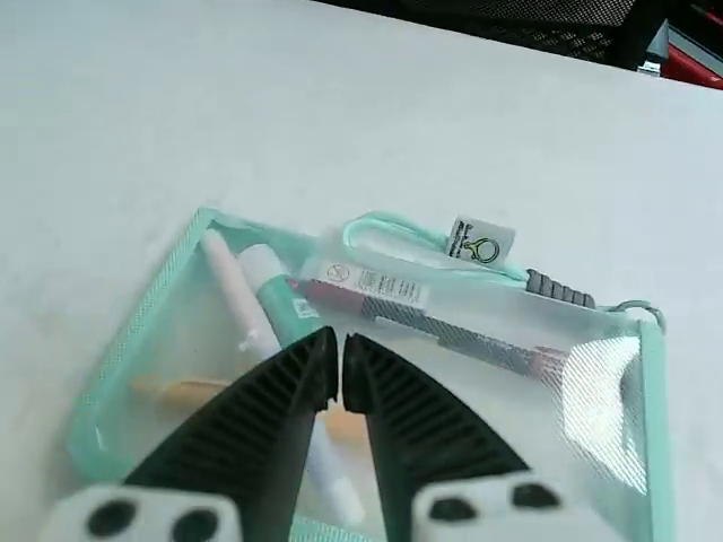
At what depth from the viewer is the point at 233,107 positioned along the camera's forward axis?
0.321 metres

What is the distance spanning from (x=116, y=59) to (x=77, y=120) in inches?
2.67

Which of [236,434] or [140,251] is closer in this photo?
[236,434]

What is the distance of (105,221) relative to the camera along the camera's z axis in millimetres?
253

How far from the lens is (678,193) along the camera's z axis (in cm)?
31.4

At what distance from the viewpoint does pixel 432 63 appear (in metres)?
0.379

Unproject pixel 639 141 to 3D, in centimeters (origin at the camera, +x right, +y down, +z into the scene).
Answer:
(17.8, -8.7, 34.4)

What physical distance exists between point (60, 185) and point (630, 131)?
0.352m

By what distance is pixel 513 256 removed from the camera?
266 millimetres

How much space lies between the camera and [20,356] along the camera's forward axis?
0.675 feet

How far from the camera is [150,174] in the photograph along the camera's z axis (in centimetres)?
27.7

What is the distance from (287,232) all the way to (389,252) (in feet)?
0.176

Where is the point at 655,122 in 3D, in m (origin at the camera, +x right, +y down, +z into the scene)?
(0.197, -0.105, 0.360)

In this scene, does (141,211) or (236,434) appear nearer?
(236,434)

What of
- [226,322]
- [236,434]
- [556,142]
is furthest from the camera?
[556,142]

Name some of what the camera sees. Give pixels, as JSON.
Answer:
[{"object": "pouch", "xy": [531, 374]}]

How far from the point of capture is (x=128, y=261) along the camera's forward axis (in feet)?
0.788

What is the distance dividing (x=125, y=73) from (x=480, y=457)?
13.50 inches
